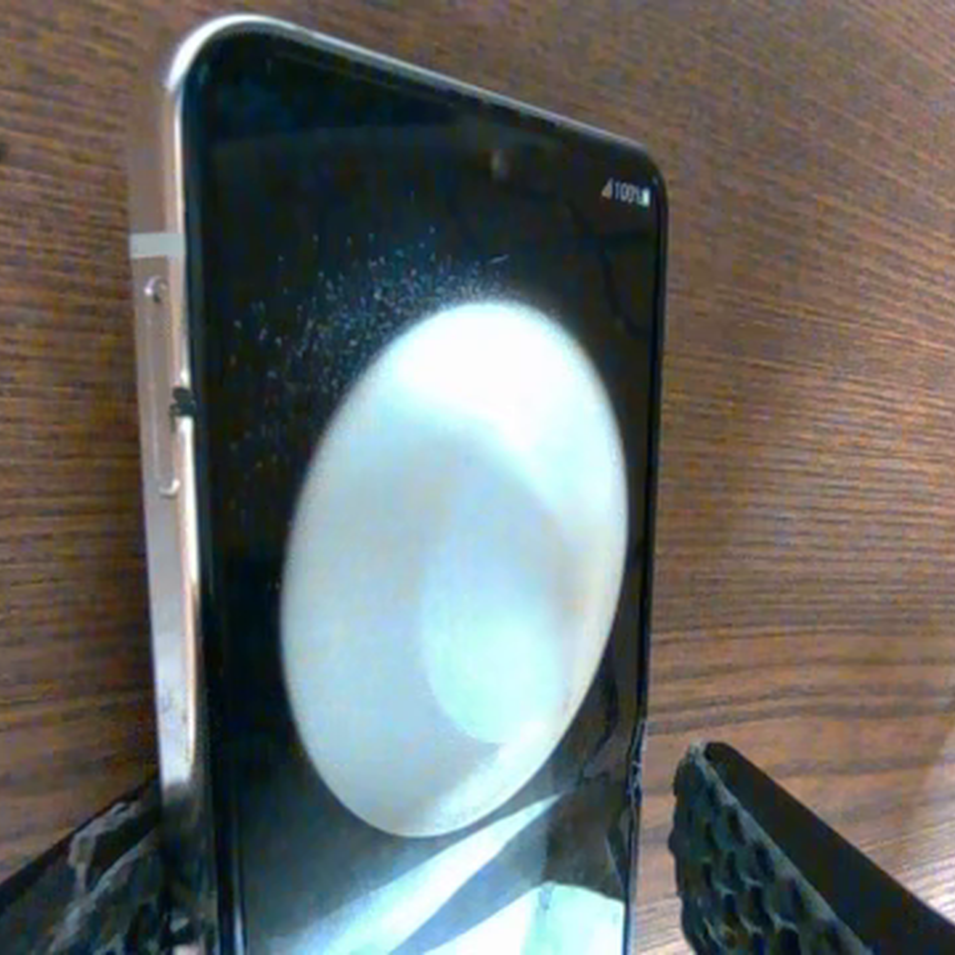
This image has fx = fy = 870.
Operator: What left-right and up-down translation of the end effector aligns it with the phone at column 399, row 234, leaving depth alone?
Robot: Adjust 0.006 m left and 0.058 m up.
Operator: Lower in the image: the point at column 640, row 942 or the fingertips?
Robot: In the image, the point at column 640, row 942 appears lower than the fingertips.
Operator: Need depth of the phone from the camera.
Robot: Somewhere near 0.079 m.
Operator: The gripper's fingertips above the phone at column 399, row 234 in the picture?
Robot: No.
